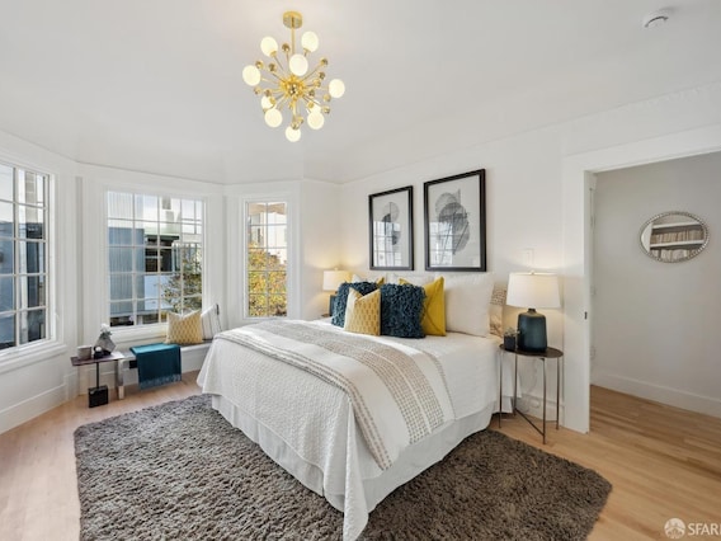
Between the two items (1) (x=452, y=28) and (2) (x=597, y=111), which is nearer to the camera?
(1) (x=452, y=28)

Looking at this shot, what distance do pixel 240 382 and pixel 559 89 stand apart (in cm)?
325

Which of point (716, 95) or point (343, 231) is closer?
point (716, 95)

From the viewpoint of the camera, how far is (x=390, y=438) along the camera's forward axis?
1.79 meters

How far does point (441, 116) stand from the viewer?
3.40 meters

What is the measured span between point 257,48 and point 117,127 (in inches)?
85.2

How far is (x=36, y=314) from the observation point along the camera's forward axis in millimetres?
3029

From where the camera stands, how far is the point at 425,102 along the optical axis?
3.10m

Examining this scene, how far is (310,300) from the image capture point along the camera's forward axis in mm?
4395

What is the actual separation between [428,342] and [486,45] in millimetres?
2036

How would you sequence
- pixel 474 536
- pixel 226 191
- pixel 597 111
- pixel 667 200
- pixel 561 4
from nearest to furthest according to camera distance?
pixel 474 536 → pixel 561 4 → pixel 597 111 → pixel 667 200 → pixel 226 191

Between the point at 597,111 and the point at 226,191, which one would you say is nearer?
the point at 597,111

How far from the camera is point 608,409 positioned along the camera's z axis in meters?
3.15

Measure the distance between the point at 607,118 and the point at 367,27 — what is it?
1849mm

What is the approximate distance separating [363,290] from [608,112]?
2.26m

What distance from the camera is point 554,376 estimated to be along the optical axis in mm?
2890

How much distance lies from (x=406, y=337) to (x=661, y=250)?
2526 mm

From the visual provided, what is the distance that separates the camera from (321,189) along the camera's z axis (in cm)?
456

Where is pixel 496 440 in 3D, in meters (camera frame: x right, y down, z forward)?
(0.96, 1.21, 2.56)

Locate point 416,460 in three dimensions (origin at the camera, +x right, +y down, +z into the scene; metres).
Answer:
(0.33, 1.12, 2.10)

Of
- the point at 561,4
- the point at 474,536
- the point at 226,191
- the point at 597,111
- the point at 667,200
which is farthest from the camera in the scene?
the point at 226,191

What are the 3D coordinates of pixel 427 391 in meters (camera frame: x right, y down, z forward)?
(0.39, 0.72, 2.11)

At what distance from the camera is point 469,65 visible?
2.54 meters
